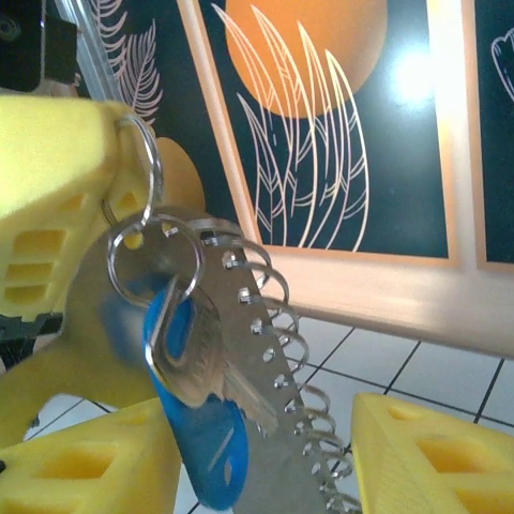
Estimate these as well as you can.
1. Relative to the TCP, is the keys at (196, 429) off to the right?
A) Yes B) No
B
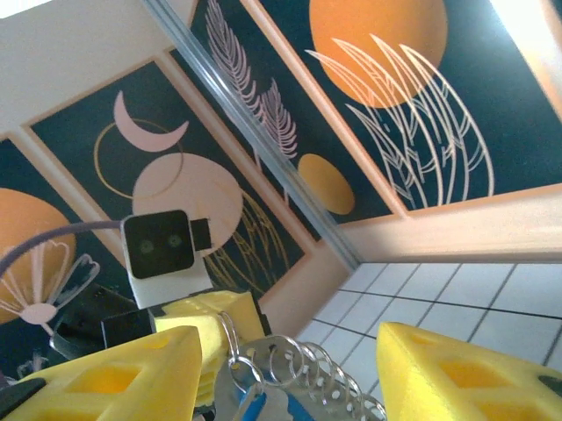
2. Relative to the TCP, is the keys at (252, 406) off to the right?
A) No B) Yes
A
